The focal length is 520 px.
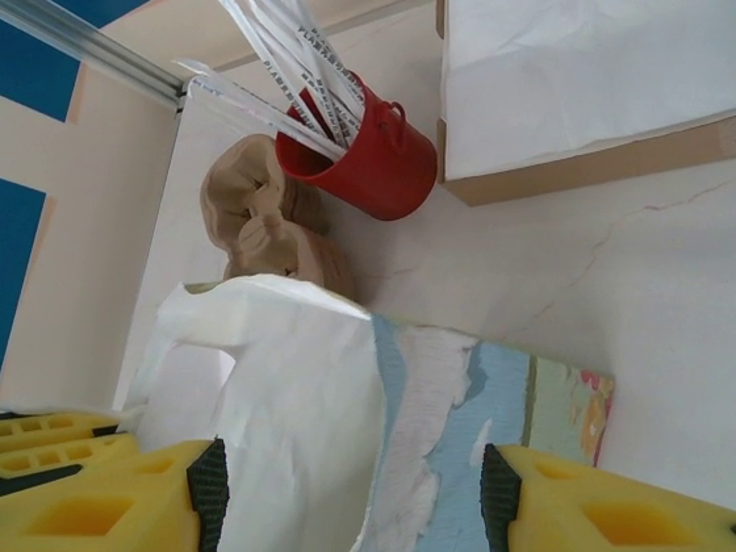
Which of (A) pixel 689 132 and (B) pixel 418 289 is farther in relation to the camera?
(B) pixel 418 289

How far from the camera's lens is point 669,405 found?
0.331 m

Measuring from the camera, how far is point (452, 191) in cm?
42.0

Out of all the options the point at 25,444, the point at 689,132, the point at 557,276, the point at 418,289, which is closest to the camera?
the point at 25,444

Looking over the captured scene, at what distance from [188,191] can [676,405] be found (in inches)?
25.10

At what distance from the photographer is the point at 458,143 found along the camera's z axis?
0.412 metres

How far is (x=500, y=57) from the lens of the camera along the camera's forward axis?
0.413m

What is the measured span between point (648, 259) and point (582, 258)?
43mm

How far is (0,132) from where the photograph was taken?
2.201 feet

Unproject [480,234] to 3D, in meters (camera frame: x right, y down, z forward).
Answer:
(0.094, -0.035, 0.438)

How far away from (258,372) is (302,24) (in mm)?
252

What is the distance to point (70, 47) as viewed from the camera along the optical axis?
28.86 inches

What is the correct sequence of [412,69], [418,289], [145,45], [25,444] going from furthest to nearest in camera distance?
[145,45], [412,69], [418,289], [25,444]

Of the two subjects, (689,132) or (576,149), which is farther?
(576,149)

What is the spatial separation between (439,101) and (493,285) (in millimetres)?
195

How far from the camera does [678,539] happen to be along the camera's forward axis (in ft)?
0.206

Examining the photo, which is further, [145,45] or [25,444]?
[145,45]

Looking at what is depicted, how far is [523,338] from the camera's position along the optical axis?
0.396 m

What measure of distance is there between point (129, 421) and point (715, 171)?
0.381 m

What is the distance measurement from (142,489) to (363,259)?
1.450ft

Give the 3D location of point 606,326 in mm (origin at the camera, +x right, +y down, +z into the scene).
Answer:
(165, 35, 364)

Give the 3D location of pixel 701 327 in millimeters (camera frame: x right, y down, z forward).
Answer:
(210, 33, 331)

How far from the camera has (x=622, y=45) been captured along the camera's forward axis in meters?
0.358
